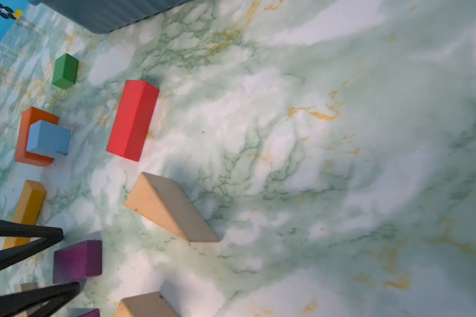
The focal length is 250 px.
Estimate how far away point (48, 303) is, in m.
0.215
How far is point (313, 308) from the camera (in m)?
0.119
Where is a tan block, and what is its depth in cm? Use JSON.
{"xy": [159, 201], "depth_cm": 14.4}
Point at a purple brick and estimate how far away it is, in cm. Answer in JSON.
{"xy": [84, 253], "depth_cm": 20.9}
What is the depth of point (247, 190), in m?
0.148
